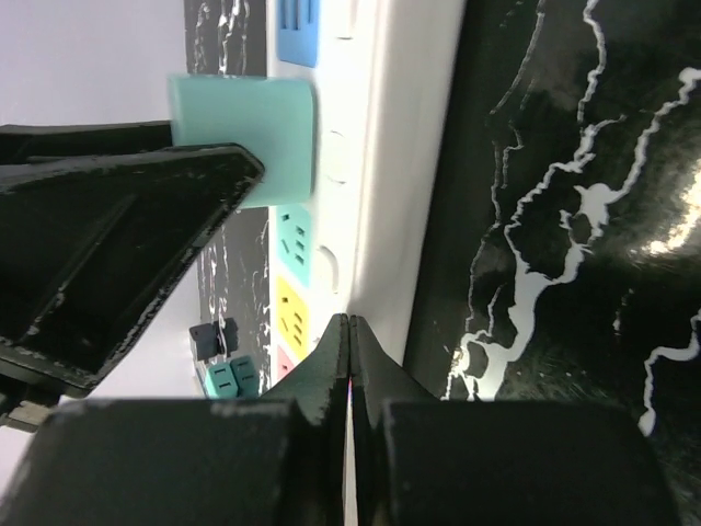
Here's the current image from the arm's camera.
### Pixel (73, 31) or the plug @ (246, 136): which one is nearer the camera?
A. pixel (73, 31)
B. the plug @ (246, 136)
B. the plug @ (246, 136)

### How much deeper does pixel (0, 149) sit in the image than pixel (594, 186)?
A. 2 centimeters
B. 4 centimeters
B. 4 centimeters

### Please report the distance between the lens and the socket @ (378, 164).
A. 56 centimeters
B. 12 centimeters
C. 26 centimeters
B. 12 centimeters

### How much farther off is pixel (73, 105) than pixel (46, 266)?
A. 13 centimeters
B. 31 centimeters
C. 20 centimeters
B. 31 centimeters

